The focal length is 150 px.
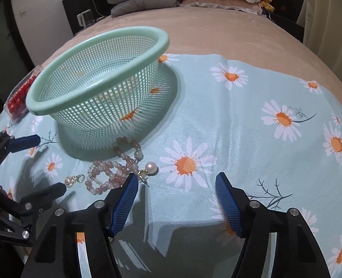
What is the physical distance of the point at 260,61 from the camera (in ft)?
0.737

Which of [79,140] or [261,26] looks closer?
[79,140]

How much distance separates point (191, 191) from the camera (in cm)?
12.6

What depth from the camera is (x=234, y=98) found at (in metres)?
0.168

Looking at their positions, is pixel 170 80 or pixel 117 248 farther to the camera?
pixel 170 80

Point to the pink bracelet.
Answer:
[113, 170]

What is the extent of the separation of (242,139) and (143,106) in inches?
4.94

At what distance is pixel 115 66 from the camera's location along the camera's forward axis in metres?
0.249

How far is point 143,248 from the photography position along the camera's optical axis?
0.320ft

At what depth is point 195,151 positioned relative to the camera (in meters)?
0.146

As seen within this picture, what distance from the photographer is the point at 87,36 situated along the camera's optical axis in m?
0.563

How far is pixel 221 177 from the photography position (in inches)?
4.08

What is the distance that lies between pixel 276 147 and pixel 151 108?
15.3 centimetres

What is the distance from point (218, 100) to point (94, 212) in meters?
0.169

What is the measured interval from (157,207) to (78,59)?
277 millimetres

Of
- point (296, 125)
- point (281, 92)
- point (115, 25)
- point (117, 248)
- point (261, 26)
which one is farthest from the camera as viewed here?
point (115, 25)

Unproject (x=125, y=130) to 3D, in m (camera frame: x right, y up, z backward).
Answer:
(-0.053, 0.010, -0.168)

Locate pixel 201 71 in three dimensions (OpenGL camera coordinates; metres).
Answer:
(0.046, 0.102, -0.202)

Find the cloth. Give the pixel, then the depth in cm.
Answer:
(223,103), 16.7 cm
